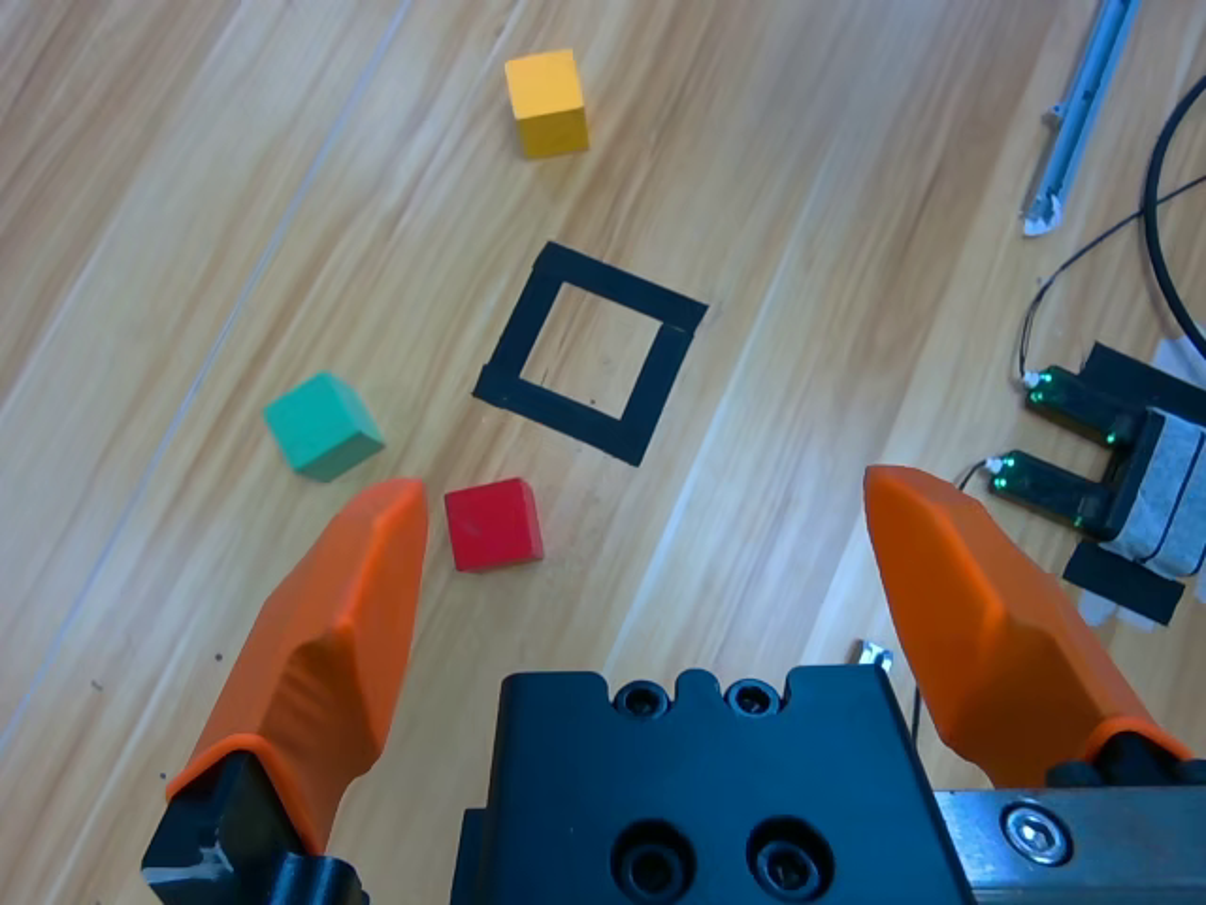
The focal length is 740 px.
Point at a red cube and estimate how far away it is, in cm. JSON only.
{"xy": [492, 521], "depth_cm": 36.8}
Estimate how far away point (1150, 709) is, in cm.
37.2
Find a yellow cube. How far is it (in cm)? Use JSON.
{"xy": [547, 102], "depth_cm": 40.6}
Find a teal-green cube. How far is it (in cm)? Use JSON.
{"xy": [325, 421], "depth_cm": 38.1}
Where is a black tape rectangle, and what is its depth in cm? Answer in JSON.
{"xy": [588, 347], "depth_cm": 42.3}
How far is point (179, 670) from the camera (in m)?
0.404
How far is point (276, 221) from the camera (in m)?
0.448
